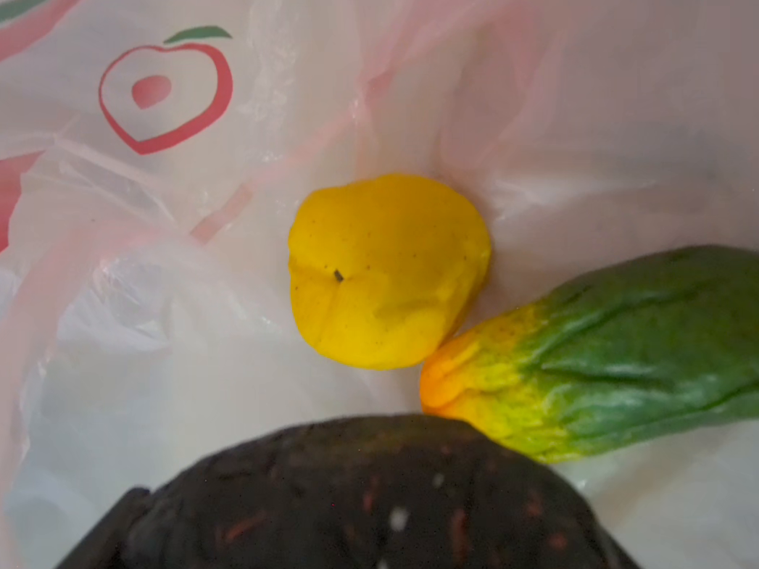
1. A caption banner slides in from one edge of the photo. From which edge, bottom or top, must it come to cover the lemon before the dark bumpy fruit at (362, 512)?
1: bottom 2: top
2
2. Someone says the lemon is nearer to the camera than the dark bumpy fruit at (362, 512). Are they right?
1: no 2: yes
1
